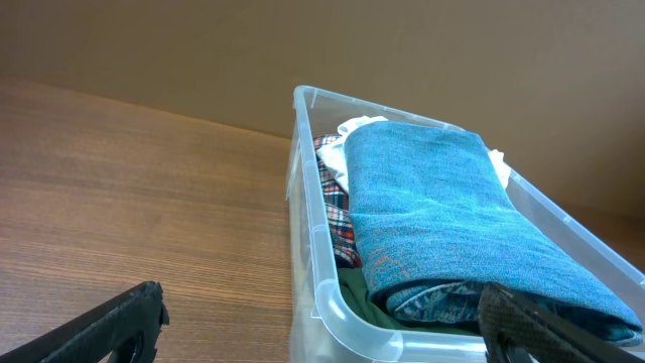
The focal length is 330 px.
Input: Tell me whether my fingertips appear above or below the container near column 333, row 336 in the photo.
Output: above
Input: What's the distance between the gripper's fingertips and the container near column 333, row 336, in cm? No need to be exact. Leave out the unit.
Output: 6
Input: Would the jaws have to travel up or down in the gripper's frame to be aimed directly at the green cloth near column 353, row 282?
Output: down
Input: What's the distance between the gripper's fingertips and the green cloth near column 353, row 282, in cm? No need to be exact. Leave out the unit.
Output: 16
